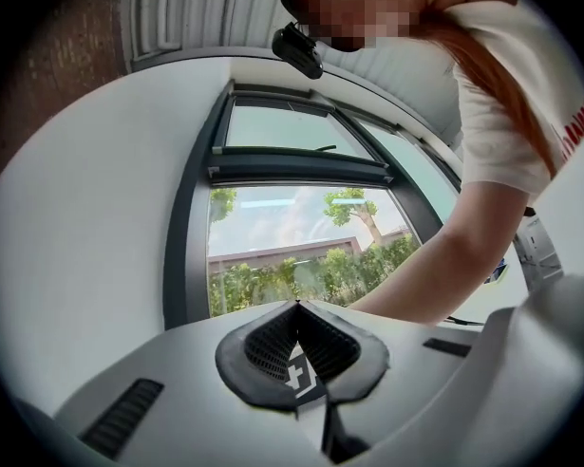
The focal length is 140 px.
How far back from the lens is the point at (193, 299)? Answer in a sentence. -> Looking through the camera, the point at (193, 299) is about 0.239 m away.
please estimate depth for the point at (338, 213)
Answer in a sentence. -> The point at (338, 213) has a depth from the camera of 0.592 m.
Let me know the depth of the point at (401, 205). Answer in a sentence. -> The z-distance from the camera to the point at (401, 205) is 0.636 m.
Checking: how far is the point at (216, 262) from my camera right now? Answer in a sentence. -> The range from the camera to the point at (216, 262) is 0.407 m.
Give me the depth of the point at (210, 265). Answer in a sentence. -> From the viewpoint of this photo, the point at (210, 265) is 0.393 m away.
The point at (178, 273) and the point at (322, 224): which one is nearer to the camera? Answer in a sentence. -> Looking at the point at (178, 273) and the point at (322, 224), what sits nearer the lens is the point at (178, 273).
